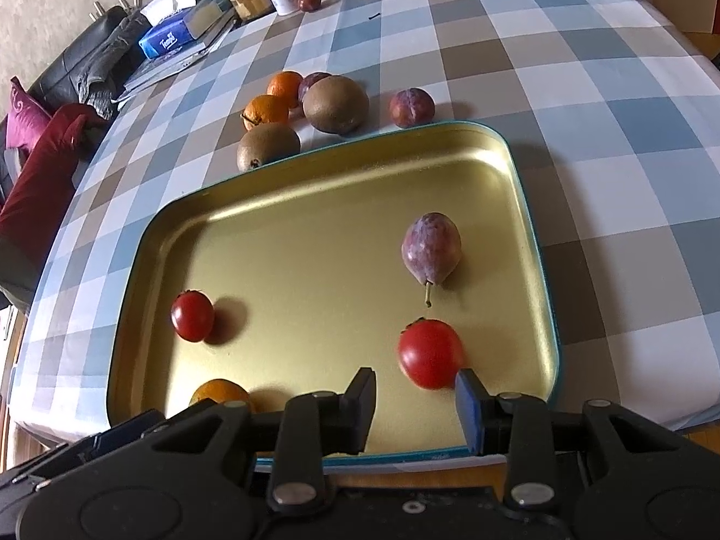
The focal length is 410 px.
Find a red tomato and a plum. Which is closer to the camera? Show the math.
Red tomato: at (192, 312), depth ≈ 25.2 cm
Plum: at (431, 252), depth ≈ 22.3 cm
Compare the depths: 22.3 < 25.2
Closer to the camera: plum
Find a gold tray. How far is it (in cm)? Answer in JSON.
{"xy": [292, 247], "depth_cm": 28.6}
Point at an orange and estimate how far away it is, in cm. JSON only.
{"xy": [265, 109], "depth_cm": 33.6}
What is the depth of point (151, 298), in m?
0.294
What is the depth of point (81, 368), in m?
0.296
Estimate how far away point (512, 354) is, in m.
0.214
